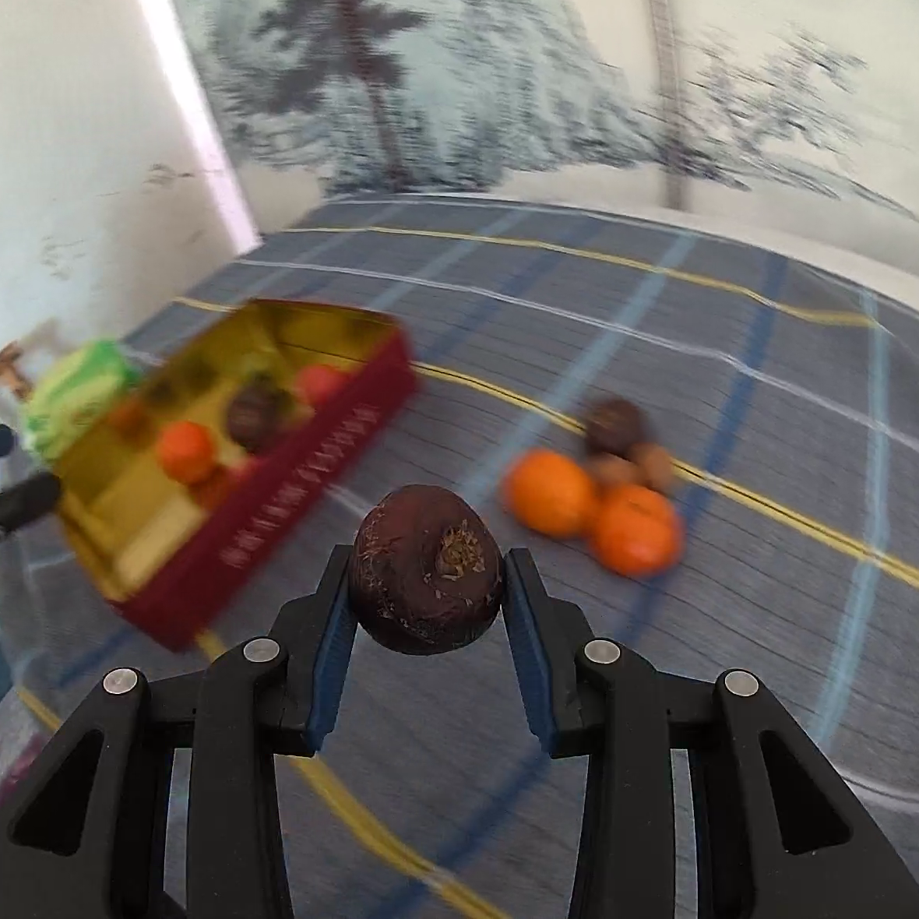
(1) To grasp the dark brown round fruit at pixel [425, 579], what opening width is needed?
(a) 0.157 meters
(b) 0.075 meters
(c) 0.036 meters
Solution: c
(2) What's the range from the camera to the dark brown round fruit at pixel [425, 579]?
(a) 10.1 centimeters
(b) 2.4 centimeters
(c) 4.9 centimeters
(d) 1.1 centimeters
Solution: a
